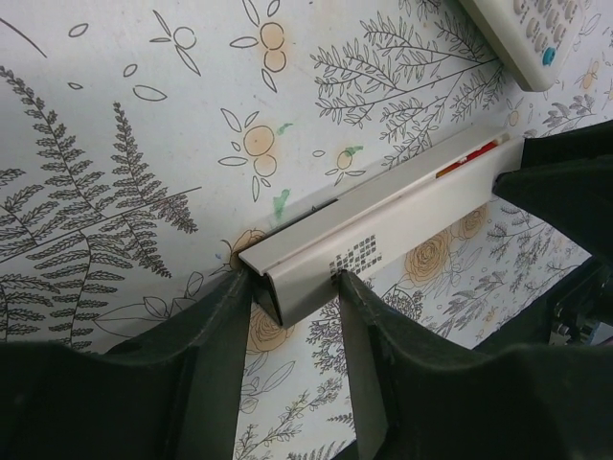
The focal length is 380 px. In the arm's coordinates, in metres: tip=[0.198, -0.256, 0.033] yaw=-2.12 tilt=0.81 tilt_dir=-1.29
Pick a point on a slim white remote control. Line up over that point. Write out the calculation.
Slim white remote control: pixel (531, 34)
Going straight down, the gripper lands at: (295, 278)
Gap right in the image ≈ 0.121 m
Gap up in the image ≈ 0.097 m
Image right, in the arm's axes = (cos(yaw), sin(yaw)) = (cos(-2.12), sin(-2.12)) = (-0.522, -0.853)
Image up, in the arm's axes = (-sin(yaw), cos(yaw)) = (0.853, -0.522)
Move = gap right × image right + gap up × image up = 0.121 × (-0.522, -0.853) + 0.097 × (0.853, -0.522) = (0.020, -0.154) m
Target = tip + move = (0.198, -0.256) + (0.020, -0.154) = (0.218, -0.410) m
Distance to move = √(0.020² + (-0.154)²) = 0.155 m
Lined up before moving (within 0.02 m)? 0.155 ≥ 0.02, so no
